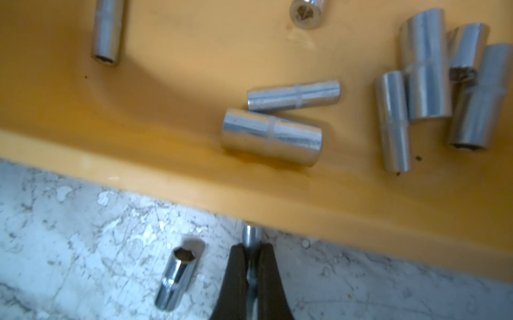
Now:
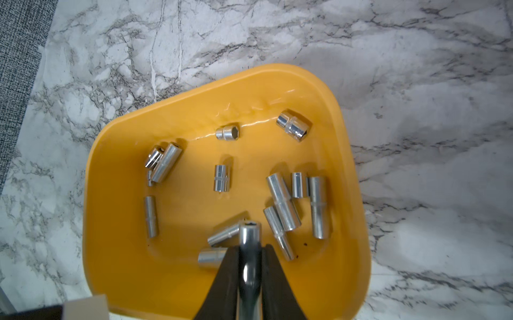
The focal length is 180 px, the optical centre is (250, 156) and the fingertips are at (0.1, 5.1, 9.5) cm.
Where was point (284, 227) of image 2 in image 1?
[411, 113]
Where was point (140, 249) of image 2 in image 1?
[64, 73]
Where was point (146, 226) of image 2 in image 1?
[92, 30]
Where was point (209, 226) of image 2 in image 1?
[239, 82]
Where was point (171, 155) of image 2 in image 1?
out of view
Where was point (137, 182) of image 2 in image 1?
out of view
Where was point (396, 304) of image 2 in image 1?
out of view
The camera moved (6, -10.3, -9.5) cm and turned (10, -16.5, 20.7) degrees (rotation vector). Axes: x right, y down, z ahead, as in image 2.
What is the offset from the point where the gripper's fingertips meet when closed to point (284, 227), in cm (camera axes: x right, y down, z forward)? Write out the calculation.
Same point in image 1: (411, 113)
Lens distortion: small
Corrected for the turn = (411, 113) rotated by (-10, 16.5, -20.7) degrees = (489, 55)
Disparity in x = 489 - 284 = 205 px
Pixels from centre = 489 - 250 = 239 px
Depth = (focal length * move right - pixels from centre * move ahead) / disparity = (180 * 6 - 239 * (-9.5)) / 205 = (1080 - (-2270.5)) / 205 = 3350.5 / 205 = 16.3 cm
Right of the camera ~ 3.0 cm
Down from the camera ~ 6.1 cm
From the fingertips = (right, down, depth) - fingertips = (3.0, 6.1, 16.3) - (0.1, 5.1, 9.5) = (2.9, 1.0, 6.8) cm
Would the fingertips close on that exact spot? no
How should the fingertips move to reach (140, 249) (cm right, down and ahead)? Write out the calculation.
Same point in image 1: (64, 73)
Lens distortion: small
Corrected for the turn = (64, 73) rotated by (-10, 16.5, -20.7) degrees = (144, 166)
Disparity in y = 166 - 249 = -83 px
Pixels from centre = 166 - 156 = 10 px
Depth = (focal length * move down - pixels from centre * move ahead) / disparity = (180 * (-10.3) - 10 * (-9.5)) / (-83) = (-1854 - (-95)) / (-83) = -1759 / (-83) = 21.2 cm
Right of the camera ~ -13.1 cm
Down from the camera ~ 10.3 cm
From the fingertips = (right, down, depth) - fingertips = (-13.1, 10.3, 21.2) - (0.1, 5.1, 9.5) = (-13.2, 5.2, 11.7) cm
Would the fingertips close on that exact spot? no
